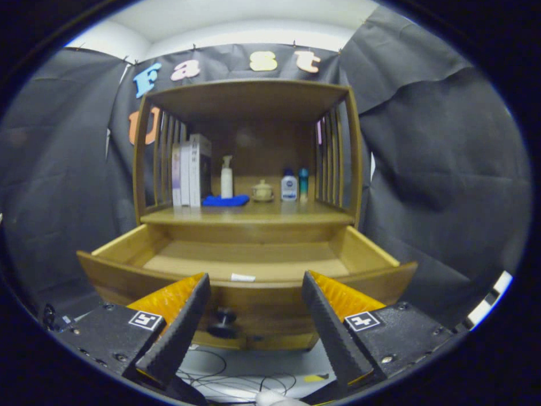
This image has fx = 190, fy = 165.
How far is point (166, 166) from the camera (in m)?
0.541
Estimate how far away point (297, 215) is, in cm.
44.9
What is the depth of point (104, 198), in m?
0.901
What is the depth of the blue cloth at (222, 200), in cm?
63.2
